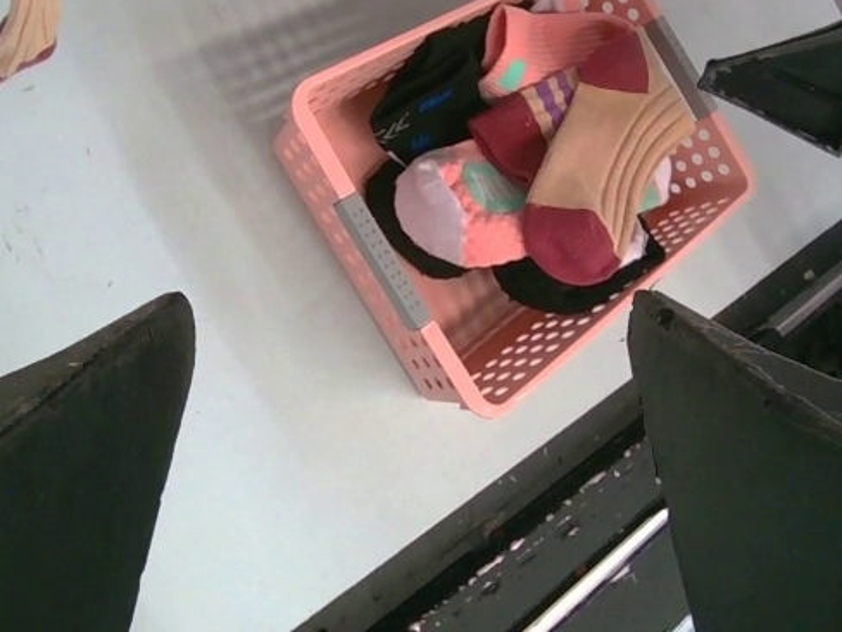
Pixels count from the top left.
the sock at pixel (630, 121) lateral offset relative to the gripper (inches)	right by 5.8
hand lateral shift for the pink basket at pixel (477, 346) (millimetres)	right by 41
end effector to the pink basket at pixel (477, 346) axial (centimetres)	16.8
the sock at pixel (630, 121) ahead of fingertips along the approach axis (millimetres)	289
